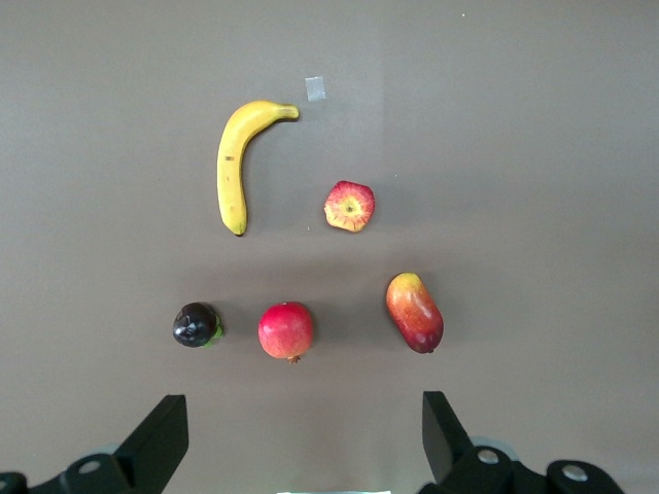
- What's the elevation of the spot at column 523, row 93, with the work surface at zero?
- around 0 mm
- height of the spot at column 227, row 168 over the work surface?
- around 36 mm
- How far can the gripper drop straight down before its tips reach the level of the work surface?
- around 422 mm
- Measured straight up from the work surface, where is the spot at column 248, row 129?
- around 30 mm
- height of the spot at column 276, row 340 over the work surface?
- around 66 mm
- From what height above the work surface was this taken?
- around 570 mm
